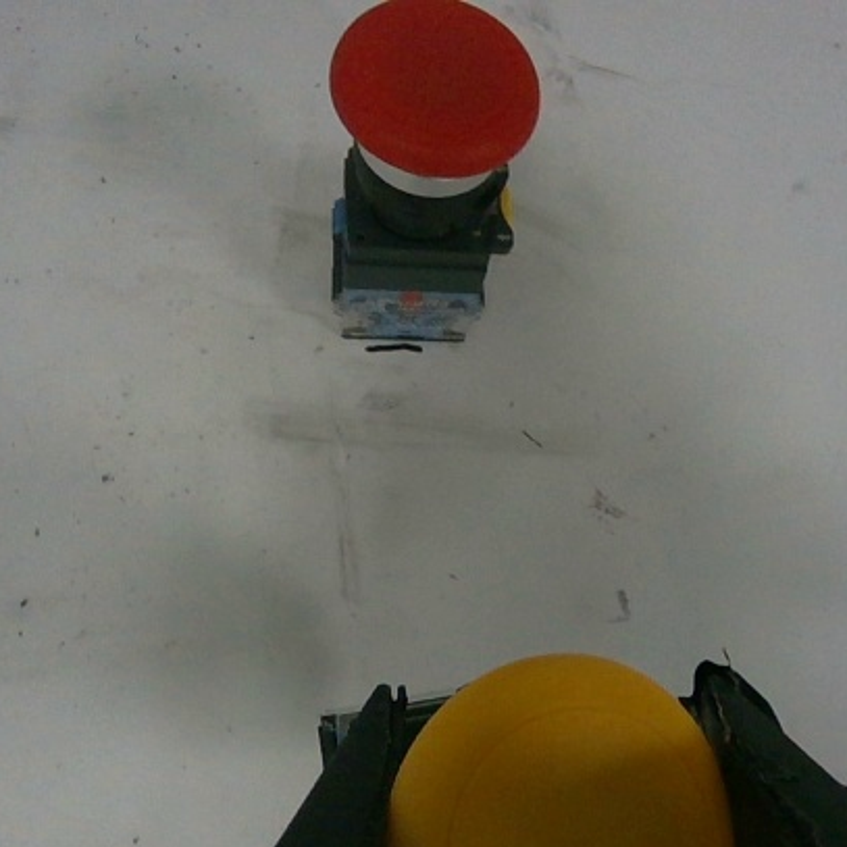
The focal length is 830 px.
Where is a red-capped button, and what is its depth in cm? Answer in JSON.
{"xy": [435, 88], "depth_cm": 15.5}
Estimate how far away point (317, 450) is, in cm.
21.0
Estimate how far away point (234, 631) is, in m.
0.194
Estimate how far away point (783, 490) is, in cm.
22.4
